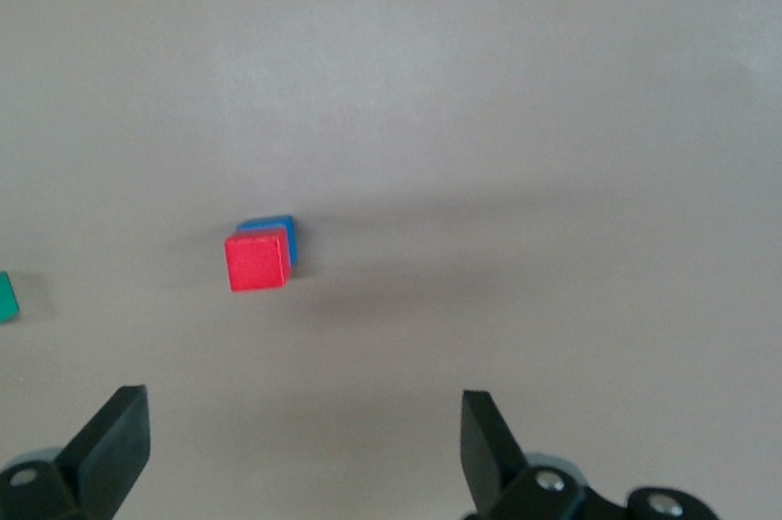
> You're looking through the wrist camera. How would you move to aim straight at the blue block located at <273, 222>?
5.7 cm left / 0.2 cm up
> How far to go forward till I'm level with the red block located at <256, 253>?
31.1 cm
> Based on this wrist cam shot, is the red block located at <256, 253> left of where the TCP is now? True or false?
true
> Teleop check — nudging the hand 19 cm forward, would it still be short of the blue block located at <273, 222>? True or false?
true
